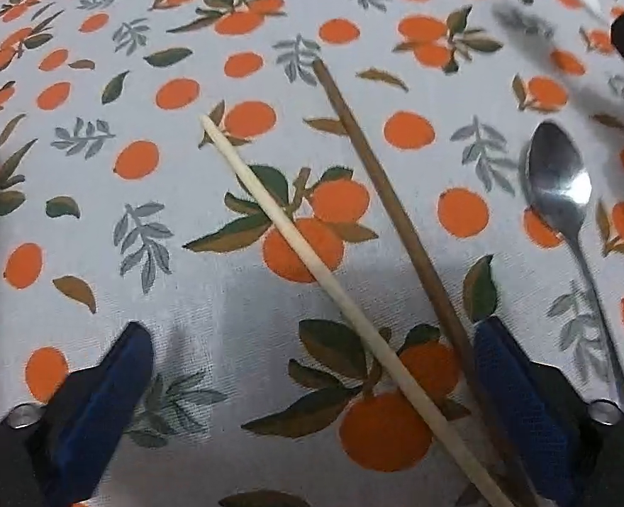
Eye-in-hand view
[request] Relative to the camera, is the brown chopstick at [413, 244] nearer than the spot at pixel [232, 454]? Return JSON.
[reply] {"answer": false}
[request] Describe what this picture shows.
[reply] A pale stick and a brown stick, which look like chopsticks, lie beside a metal spoon on a fruit-patterned cloth, with dark blue gripper fingers reaching in from both sides.
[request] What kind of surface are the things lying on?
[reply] A cloth printed with oranges and leaves
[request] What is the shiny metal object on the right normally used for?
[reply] Eating or stirring food
